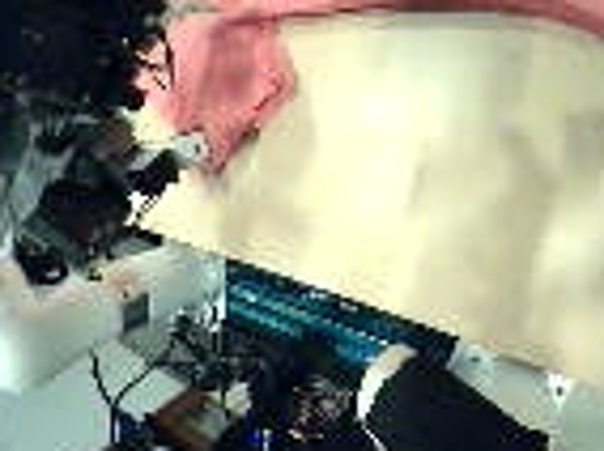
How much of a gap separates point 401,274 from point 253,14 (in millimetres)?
299

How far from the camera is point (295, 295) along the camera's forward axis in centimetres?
42.1

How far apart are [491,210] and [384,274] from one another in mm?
112

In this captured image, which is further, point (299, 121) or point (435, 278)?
point (299, 121)

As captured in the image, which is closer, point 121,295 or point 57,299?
point 57,299

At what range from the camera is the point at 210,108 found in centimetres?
35.7

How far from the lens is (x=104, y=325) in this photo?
31.6cm

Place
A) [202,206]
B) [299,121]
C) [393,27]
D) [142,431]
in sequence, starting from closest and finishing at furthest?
[142,431] → [393,27] → [299,121] → [202,206]

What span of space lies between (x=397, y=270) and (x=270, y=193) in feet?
0.51

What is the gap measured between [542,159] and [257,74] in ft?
0.88

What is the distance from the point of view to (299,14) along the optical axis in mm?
295

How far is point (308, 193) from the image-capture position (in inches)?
12.89

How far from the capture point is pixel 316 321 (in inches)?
16.00

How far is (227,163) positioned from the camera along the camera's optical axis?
0.37 metres

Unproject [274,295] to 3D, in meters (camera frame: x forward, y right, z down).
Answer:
(0.436, -0.038, 0.096)

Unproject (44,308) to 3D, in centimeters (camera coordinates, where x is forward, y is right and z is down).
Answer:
(27.1, -27.2, 7.5)

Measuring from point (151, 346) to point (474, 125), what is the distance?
84.19 inches

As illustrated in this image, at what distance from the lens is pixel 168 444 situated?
203 millimetres

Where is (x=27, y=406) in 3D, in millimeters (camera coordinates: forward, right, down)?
(1236, -1559, 932)

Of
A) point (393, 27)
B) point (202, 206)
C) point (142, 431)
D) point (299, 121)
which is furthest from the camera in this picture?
point (202, 206)

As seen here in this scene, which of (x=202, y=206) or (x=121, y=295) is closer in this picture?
(x=121, y=295)

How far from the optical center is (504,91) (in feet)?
0.75

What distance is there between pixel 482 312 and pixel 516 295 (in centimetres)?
3.4
